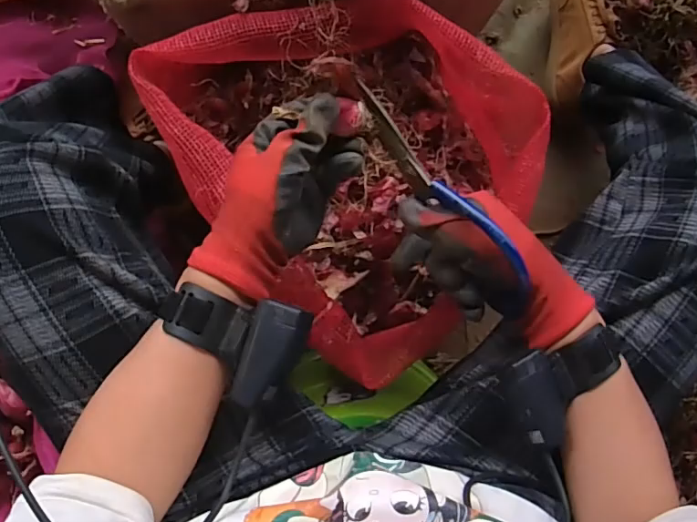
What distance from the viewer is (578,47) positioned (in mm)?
700

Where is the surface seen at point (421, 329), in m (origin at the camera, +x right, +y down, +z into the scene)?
(0.065, 0.058, 0.480)

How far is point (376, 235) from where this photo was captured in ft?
1.637

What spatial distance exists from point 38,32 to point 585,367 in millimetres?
726

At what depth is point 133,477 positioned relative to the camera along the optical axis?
0.998ft

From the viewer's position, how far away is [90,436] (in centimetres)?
31.0

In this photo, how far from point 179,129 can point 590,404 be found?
1.272 feet

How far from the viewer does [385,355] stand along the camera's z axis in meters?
0.468

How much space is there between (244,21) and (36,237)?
259 mm

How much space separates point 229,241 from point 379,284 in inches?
8.37

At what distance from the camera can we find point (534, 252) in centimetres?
37.4

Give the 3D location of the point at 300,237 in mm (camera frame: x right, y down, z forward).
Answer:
(-34, -17, 401)

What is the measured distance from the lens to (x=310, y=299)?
46.5cm

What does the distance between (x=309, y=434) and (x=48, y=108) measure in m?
0.392

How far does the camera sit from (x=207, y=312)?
340mm

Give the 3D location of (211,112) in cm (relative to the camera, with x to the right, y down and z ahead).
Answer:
(-13.7, -15.3, 54.8)

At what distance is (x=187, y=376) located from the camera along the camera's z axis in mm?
331

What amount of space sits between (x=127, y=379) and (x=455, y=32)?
35.9 cm
